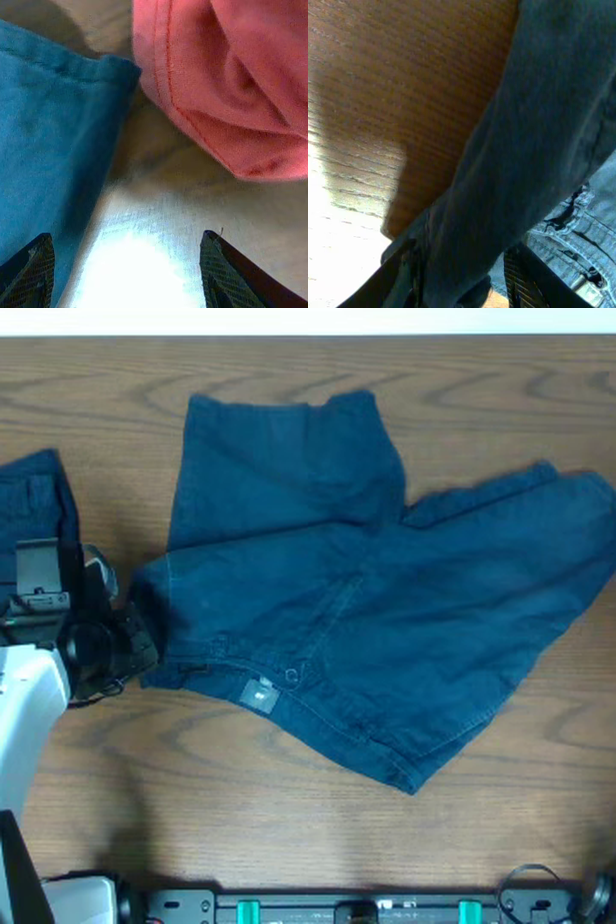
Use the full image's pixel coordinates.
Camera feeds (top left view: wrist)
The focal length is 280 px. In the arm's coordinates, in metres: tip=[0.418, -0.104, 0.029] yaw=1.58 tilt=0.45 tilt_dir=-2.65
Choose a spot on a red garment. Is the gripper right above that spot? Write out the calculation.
Red garment: pixel (264, 77)
Spot straight below the gripper: (142, 223)
Gap right in the image ≈ 0.047 m
Gap up in the image ≈ 0.061 m
Image right, in the arm's axes = (cos(yaw), sin(yaw)) = (cos(1.58), sin(1.58)) = (-0.009, 1.000)
Image up, in the arm's axes = (-sin(yaw), cos(yaw)) = (-1.000, -0.009)
Move = gap right × image right + gap up × image up = 0.047 × (-0.009, 1.000) + 0.061 × (-1.000, -0.009) = (-0.061, 0.046) m
Target = tip + move = (0.418, -0.104) + (-0.061, 0.046) = (0.357, -0.058) m
Length of the move = √((-0.061)² + 0.046²) = 0.076 m
Lined up (within 0.02 m)? 0.076 ≥ 0.02, so no
